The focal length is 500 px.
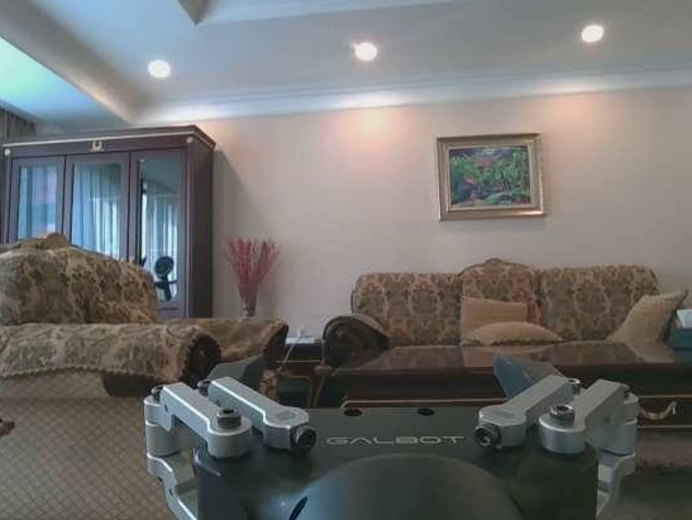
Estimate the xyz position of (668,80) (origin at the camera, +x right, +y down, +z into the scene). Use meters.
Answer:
(2.472, -1.378, 3.723)

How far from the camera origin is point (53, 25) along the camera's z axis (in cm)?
311.8

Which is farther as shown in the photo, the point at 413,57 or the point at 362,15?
the point at 413,57

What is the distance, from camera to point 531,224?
12.279 ft

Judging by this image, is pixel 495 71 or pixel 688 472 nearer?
pixel 688 472

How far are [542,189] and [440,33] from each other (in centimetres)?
137.7

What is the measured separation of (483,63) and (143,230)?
2859 mm

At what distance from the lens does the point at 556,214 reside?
372.7 cm

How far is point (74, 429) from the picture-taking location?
5.282 feet

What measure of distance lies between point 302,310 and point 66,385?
244.7 cm

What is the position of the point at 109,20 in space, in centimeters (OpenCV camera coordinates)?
(-148.1, -149.9, 308.6)

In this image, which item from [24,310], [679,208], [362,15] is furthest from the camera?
[679,208]

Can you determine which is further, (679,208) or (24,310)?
(679,208)

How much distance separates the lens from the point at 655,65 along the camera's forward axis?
12.192 ft

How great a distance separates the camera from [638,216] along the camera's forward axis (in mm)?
3649

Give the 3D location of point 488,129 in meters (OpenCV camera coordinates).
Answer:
(1.120, -1.022, 3.859)

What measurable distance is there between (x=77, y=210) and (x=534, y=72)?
369.2 centimetres

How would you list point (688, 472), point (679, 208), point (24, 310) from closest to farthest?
point (24, 310) < point (688, 472) < point (679, 208)

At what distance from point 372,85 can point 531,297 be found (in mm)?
2064

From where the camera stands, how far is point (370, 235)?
388.0 cm

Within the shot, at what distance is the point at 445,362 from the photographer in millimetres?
1798

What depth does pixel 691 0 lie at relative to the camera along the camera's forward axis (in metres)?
3.004

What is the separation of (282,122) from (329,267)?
1265 mm
